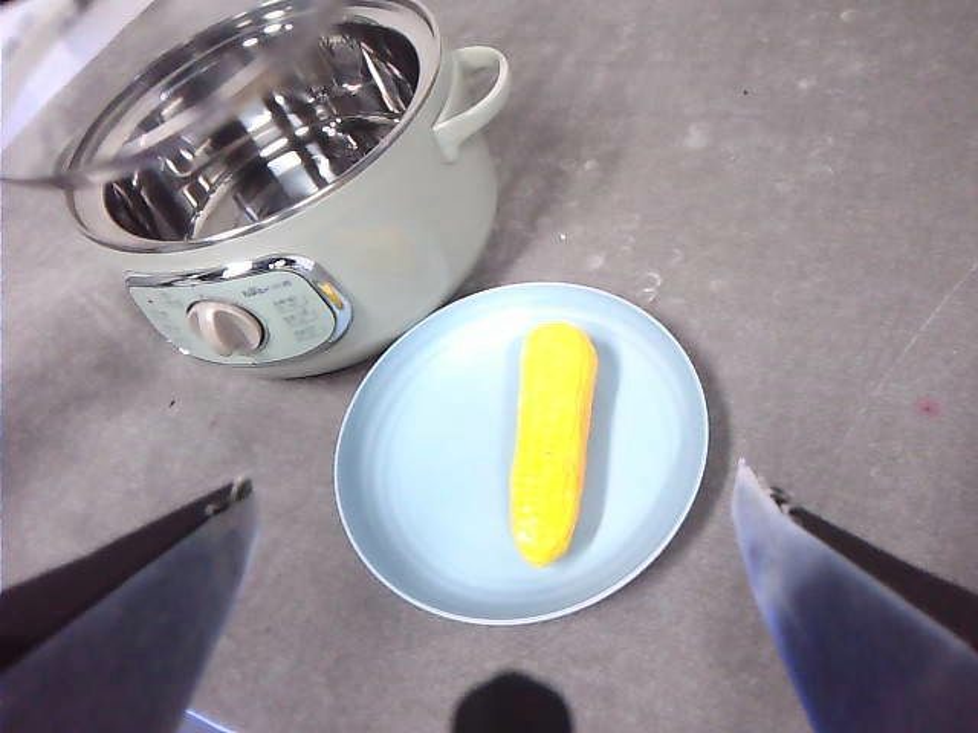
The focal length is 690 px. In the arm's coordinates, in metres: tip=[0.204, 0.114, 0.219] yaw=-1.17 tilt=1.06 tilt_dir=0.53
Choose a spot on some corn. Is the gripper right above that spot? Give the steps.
Corn: at (553, 440)
Where the gripper would land: (607, 726)
Gap right in the image ≈ -0.010 m
Gap up in the image ≈ 0.117 m
Image right, in the arm's axes = (cos(yaw), sin(yaw)) = (cos(-1.17), sin(-1.17)) = (0.390, -0.921)
Image up, in the arm's axes = (-sin(yaw), cos(yaw)) = (0.921, 0.390)
Move = gap right * image right + gap up * image up = -0.010 * (0.390, -0.921) + 0.117 * (0.921, 0.390) = (0.104, 0.055) m
Goal = tip + move = (0.204, 0.114) + (0.104, 0.055) = (0.308, 0.169) m
Distance to move = sqrt(0.104^2 + 0.055^2) = 0.118 m
Lined up (within 0.02 m)? 0.118 >= 0.02, so no
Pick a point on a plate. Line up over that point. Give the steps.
Plate: at (430, 460)
Where the gripper would land: (607, 726)
Gap right in the image ≈ -0.086 m
Gap up in the image ≈ 0.136 m
Image right, in the arm's axes = (cos(yaw), sin(yaw)) = (cos(-1.17), sin(-1.17)) = (0.390, -0.921)
Image up, in the arm's axes = (-sin(yaw), cos(yaw)) = (0.921, 0.390)
Move = gap right * image right + gap up * image up = -0.086 * (0.390, -0.921) + 0.136 * (0.921, 0.390) = (0.092, 0.132) m
Goal = tip + move = (0.204, 0.114) + (0.092, 0.132) = (0.296, 0.246) m
Distance to move = sqrt(0.092^2 + 0.132^2) = 0.161 m
Lined up to begin with (within 0.02 m)? 0.161 >= 0.02, so no
